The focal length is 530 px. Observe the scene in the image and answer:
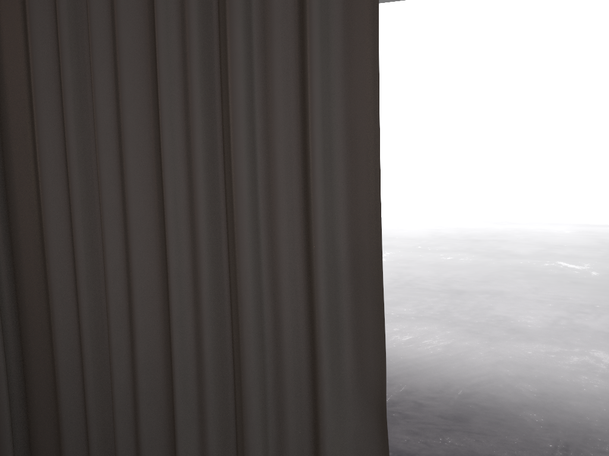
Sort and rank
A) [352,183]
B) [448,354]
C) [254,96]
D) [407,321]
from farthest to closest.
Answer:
[407,321]
[448,354]
[254,96]
[352,183]

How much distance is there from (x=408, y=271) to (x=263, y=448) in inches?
146

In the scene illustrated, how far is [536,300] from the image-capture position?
3.45m

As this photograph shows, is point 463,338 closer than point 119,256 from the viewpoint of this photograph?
No

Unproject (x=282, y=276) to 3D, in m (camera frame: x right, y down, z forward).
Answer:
(-0.03, 0.10, 0.70)

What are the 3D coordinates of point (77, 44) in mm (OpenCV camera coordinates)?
(-341, -237, 790)

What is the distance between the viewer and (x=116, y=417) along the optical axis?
0.80 metres

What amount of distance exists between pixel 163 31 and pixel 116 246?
1.04 ft

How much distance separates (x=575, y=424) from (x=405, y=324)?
46.7 inches

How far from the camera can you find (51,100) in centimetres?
81

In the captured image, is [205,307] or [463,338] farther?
[463,338]

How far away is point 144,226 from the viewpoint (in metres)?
0.77

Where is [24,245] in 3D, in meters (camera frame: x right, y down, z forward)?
(-0.46, 0.07, 0.87)

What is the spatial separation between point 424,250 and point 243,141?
15.4 feet

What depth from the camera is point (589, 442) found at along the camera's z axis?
1810mm

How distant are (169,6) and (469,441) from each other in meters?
1.74

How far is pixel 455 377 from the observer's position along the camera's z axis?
7.67 feet

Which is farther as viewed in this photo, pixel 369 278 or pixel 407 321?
pixel 407 321

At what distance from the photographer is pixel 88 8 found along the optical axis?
0.74 meters

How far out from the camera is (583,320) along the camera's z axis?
3.05 m

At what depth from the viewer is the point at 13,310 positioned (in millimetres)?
926

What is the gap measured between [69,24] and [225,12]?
275 mm

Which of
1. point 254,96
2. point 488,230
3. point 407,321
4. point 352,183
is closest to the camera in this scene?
point 352,183
